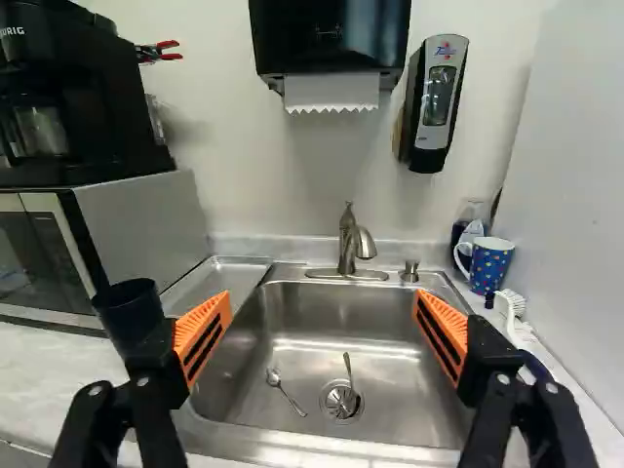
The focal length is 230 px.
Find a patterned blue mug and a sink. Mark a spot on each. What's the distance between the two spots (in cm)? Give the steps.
Patterned blue mug: pixel (487, 263), depth ≈ 59.5 cm
Sink: pixel (292, 341), depth ≈ 74.1 cm
Gap in the image plane ≈ 58.0 cm
Depth gap = 74.1 − 59.5 = 14.6 cm
Distance = √(gap in the image plane² + depth gap²) = √(58.0² + 14.6²) = 59.8 cm
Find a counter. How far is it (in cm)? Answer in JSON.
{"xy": [58, 370], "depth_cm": 43.4}
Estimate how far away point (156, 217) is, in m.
0.583
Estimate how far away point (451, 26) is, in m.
0.548
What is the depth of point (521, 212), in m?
0.568
